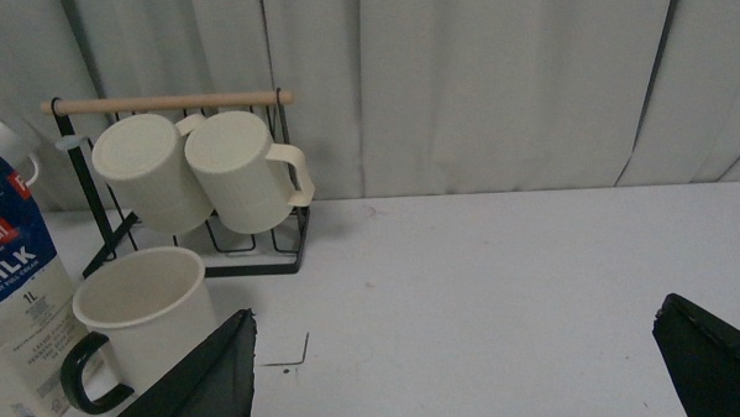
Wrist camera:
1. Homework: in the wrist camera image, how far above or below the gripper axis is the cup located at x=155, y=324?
7.2 inches down.
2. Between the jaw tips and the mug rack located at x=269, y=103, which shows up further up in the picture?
The mug rack located at x=269, y=103.
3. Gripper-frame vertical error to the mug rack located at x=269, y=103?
3.6 inches down.
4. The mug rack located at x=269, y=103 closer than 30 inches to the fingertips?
Yes.
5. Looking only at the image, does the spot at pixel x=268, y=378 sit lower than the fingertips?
Yes.
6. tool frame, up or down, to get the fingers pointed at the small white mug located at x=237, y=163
Down.
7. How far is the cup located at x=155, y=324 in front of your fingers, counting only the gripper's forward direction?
7.2 inches.
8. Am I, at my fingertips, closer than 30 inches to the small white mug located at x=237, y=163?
Yes.
